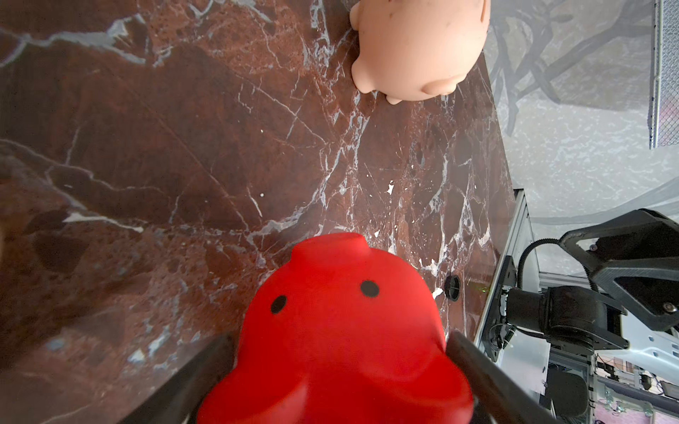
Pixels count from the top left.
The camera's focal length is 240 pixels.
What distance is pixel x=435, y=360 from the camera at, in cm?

7.8

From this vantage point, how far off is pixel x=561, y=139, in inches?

20.8

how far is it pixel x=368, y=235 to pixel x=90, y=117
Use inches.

7.8

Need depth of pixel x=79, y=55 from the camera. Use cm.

10.7

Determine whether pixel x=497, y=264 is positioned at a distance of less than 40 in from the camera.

yes

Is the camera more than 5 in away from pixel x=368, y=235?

yes

